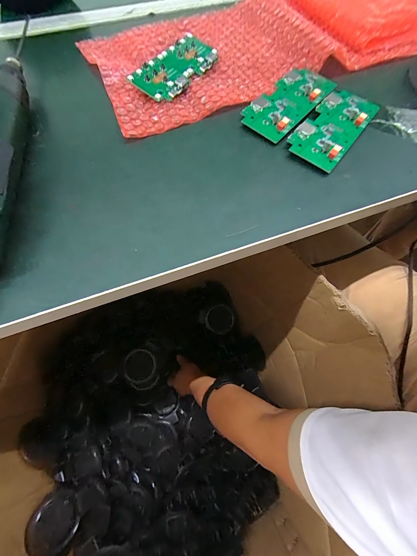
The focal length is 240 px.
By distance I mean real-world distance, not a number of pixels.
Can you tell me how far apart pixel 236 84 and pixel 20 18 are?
34.6 cm

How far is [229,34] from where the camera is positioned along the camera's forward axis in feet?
1.032

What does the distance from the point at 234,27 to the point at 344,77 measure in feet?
0.544

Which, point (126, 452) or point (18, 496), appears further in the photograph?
point (126, 452)

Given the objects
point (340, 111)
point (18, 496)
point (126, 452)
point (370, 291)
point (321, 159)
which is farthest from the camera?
point (126, 452)

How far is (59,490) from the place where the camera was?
46.7 centimetres

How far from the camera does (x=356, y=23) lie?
289 millimetres

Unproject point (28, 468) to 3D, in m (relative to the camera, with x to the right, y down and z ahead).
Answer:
(-0.351, 0.373, 0.460)

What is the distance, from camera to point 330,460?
194 mm

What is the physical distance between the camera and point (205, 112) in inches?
9.88

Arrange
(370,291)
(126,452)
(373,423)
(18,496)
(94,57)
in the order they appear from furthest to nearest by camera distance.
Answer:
1. (126,452)
2. (18,496)
3. (370,291)
4. (94,57)
5. (373,423)

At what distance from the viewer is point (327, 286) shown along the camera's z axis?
291mm

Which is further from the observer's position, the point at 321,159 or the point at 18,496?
the point at 18,496

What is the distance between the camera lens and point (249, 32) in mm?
316

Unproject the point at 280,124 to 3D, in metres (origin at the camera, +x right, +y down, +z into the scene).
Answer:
(0.073, -0.155, 0.238)

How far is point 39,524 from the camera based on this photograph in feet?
1.396

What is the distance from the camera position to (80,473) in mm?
497

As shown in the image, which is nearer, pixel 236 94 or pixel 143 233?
pixel 236 94

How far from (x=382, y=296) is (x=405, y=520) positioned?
0.934ft

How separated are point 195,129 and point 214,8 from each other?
0.251 m

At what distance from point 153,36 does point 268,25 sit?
0.150 metres

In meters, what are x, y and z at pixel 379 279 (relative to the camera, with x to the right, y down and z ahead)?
(0.259, 0.002, 0.357)

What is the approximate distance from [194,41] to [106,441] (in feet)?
2.460
